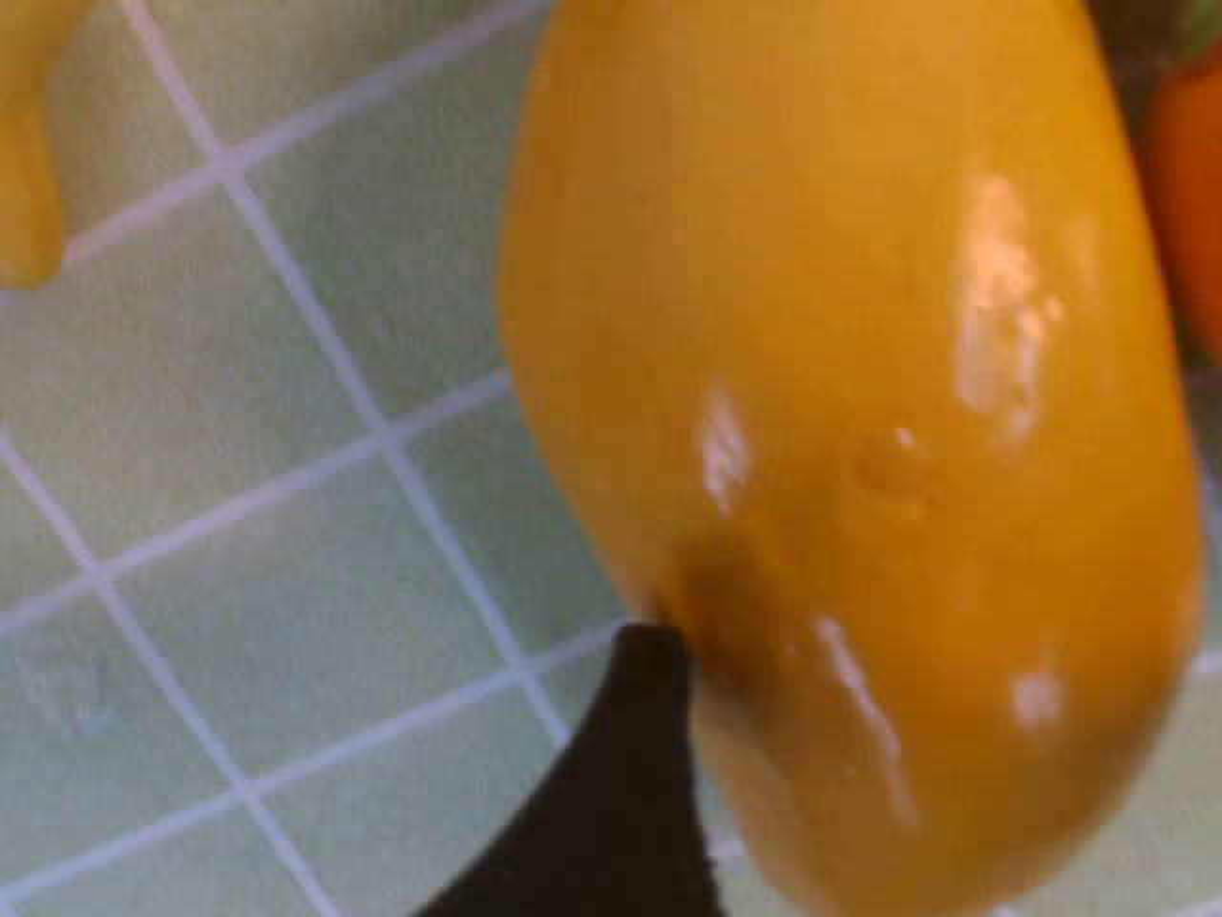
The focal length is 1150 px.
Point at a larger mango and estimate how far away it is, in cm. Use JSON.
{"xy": [858, 383], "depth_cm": 9.9}
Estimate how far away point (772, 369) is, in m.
0.101
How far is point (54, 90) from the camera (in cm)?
14.7
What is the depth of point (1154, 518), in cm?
10.6
